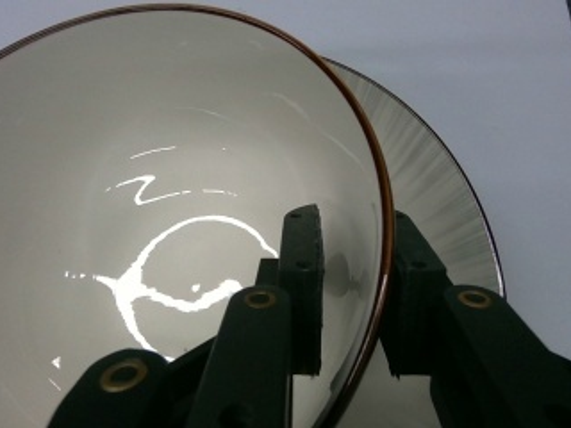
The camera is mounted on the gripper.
Find a bowl and give the pixel. Answer in JSON.
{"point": [154, 179]}
How much is the distance from the spot at pixel (29, 216) to the plate @ (445, 198), in inches? Answer in JSON.
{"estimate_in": 4.5}
How far back from the lens is the spot at pixel (511, 82), in inches? Answer in JSON.
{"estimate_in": 5.9}
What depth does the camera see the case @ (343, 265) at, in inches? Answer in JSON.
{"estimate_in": null}
